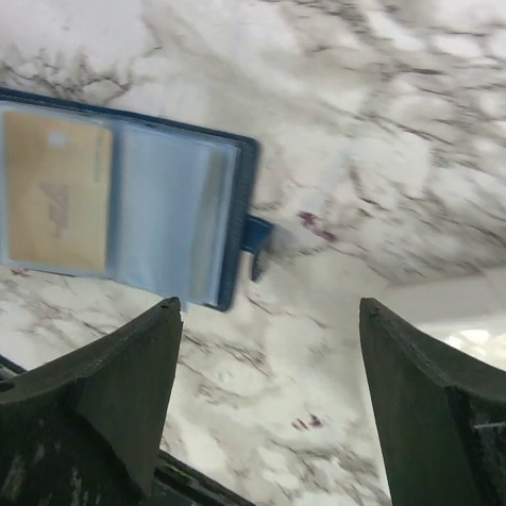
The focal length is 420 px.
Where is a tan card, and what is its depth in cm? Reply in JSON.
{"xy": [58, 159], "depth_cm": 22.4}
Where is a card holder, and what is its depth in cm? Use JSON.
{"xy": [129, 198], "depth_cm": 23.4}
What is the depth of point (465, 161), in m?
0.21
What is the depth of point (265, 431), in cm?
28.3
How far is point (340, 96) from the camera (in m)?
0.21
